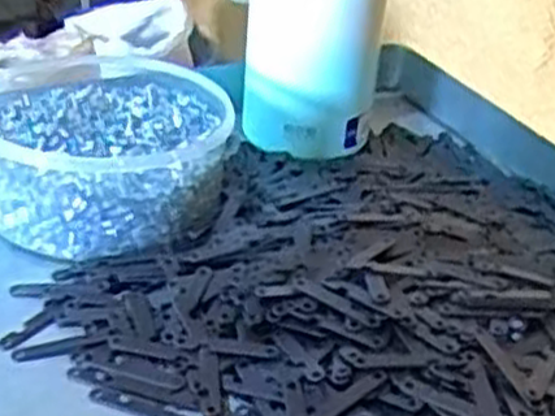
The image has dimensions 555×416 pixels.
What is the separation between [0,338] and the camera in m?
0.483

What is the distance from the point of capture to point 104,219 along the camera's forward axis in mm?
532

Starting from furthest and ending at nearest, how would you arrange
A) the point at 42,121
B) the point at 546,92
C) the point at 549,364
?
the point at 546,92, the point at 42,121, the point at 549,364

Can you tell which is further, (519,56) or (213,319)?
(519,56)

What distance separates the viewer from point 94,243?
537 mm

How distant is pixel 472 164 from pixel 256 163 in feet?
0.505

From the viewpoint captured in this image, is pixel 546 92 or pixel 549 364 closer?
pixel 549 364

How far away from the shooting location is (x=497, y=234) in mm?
563

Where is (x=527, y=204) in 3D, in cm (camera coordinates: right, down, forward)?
(15.9, -0.2, 61.3)

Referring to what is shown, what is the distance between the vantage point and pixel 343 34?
620mm

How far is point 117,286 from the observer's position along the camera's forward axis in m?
0.521

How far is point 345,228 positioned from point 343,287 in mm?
68

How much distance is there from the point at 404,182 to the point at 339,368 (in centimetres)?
20.9

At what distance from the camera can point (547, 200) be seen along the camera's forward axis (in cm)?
62.1

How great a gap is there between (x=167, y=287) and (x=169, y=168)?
0.227 feet

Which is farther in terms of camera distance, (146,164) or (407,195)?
(407,195)

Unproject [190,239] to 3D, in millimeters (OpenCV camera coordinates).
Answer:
(-49, 18, 551)

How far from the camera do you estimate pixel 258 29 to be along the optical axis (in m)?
0.669

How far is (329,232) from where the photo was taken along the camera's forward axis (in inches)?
21.48

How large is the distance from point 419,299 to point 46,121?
25.0cm

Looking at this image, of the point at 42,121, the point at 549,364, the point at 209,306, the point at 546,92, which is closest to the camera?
the point at 549,364

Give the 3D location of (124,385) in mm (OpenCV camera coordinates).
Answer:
(-72, 83, 459)

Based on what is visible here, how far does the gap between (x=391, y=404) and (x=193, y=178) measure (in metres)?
0.191
